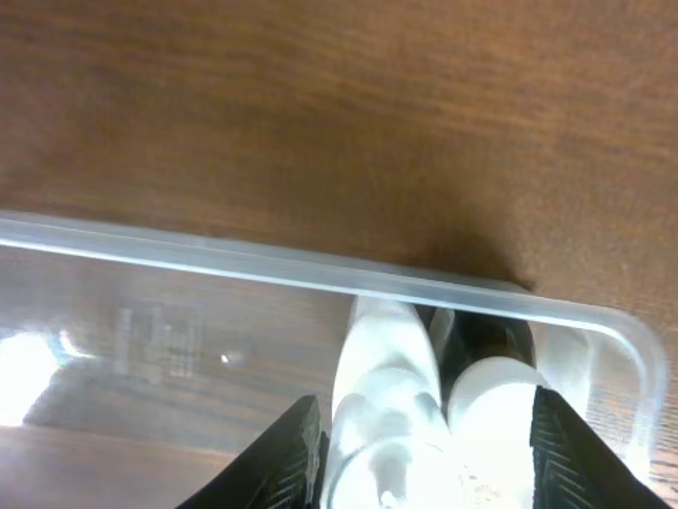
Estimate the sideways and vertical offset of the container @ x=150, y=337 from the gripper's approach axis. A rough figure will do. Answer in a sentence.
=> The gripper should go 0.13m to the left and 0.07m down.
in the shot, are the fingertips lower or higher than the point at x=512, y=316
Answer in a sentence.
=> In the shot, the fingertips appear lower than the point at x=512, y=316.
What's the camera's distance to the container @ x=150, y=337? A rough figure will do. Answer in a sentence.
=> It's 0.23m away.
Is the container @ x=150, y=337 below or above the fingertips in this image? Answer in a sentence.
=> In the image, the container @ x=150, y=337 is above the fingertips.
